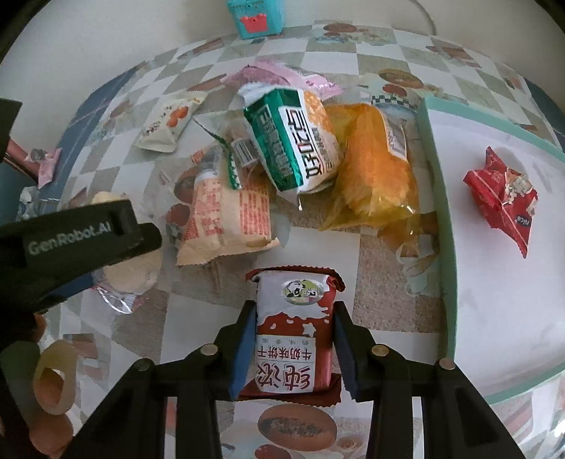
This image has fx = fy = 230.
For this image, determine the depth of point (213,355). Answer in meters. Its depth is about 0.070 m.
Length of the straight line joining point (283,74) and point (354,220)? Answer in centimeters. It comes to 14.1 cm.
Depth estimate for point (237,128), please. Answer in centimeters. That's 13.2 cm.
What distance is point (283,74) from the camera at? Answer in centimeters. About 16.4 cm.
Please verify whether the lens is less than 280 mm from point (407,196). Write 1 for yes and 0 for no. 1
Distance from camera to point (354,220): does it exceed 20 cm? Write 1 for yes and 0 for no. 0
